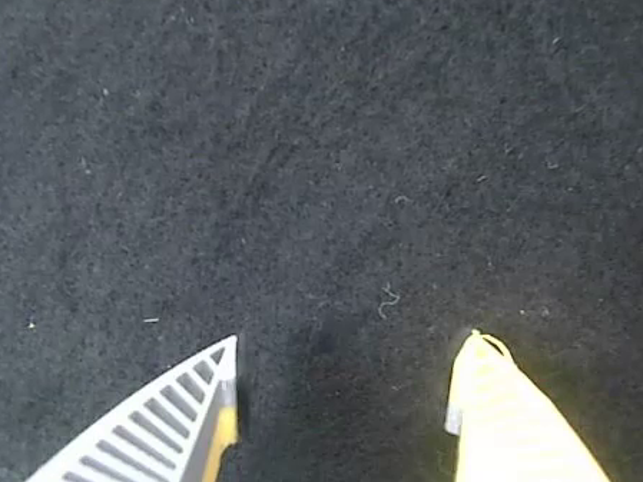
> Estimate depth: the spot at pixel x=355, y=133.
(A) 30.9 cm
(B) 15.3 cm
B
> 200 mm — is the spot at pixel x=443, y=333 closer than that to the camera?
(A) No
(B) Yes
B
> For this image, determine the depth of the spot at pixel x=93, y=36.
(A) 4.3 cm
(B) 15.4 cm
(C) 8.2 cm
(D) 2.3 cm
B
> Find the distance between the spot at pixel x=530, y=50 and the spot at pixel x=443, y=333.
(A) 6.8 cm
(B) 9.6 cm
A
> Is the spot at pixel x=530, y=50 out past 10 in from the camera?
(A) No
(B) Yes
A
